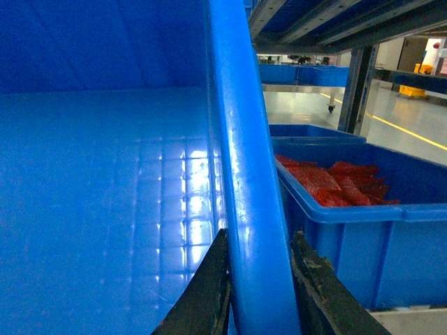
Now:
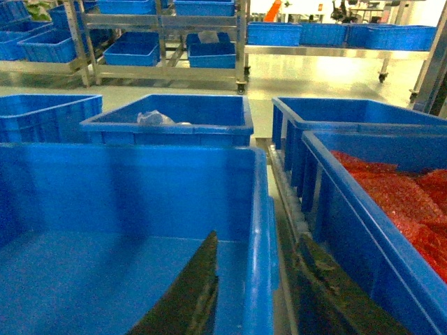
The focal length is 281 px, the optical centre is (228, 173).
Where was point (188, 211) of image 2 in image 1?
hidden
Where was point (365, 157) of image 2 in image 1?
[297, 158]
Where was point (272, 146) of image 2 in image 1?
hidden
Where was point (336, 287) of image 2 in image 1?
on the gripper
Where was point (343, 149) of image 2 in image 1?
[283, 154]
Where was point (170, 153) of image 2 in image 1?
hidden
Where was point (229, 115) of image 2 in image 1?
hidden
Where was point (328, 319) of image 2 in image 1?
on the gripper
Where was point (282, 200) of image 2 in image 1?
hidden
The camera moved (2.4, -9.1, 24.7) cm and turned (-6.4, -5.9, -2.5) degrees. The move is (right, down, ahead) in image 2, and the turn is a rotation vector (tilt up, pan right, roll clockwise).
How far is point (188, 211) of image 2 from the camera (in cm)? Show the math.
Same point in image 1: hidden, so can't triangulate
Depth by eye ≈ 44.1 cm
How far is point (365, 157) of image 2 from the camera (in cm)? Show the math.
Same point in image 1: (297, 158)
Lens distortion: small
With the camera's turn undone = (297, 158) rotated by (6.4, 5.9, 2.5) degrees = (331, 129)
Shift in x = 331 - 365 = -34 px
Pixels from centre = 331 - 228 = 103 px
Depth = (focal length · move right - pixels from centre · move ahead) / shift = (281 · 2.4 - 103 · 24.7) / (-34) = (674.4 - 2544.1) / (-34) = -1869.7 / (-34) = 55.0 cm
